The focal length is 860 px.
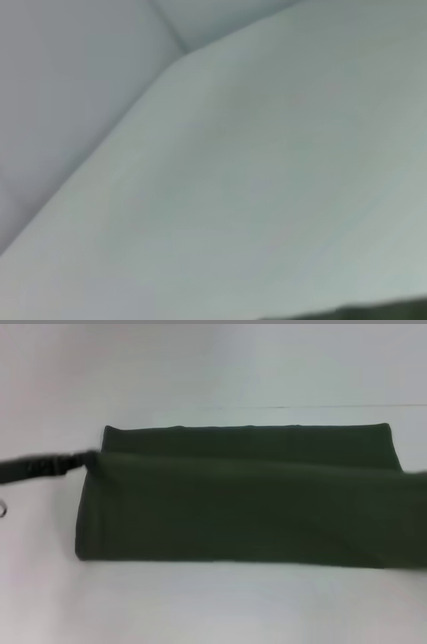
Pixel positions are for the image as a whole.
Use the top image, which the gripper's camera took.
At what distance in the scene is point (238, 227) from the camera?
2.435ft

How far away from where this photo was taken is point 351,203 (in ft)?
2.14

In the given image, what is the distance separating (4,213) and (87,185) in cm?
11.8

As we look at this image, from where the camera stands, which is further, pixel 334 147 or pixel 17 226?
pixel 17 226

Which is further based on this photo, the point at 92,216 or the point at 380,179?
the point at 92,216

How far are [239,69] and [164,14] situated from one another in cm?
28.7

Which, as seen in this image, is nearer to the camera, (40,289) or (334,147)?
(334,147)

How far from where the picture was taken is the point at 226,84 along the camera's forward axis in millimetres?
1116

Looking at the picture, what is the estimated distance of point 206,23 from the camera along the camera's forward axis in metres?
1.35

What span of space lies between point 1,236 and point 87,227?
0.20 meters

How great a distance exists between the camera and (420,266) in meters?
0.53

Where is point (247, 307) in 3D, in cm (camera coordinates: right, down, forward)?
(2.5, 10.6, 62.1)

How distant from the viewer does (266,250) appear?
26.57 inches

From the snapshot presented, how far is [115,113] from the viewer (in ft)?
4.29

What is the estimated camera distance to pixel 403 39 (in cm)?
86.5

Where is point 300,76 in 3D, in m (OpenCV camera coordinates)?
(0.098, -0.094, 0.964)

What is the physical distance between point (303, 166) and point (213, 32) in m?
0.63
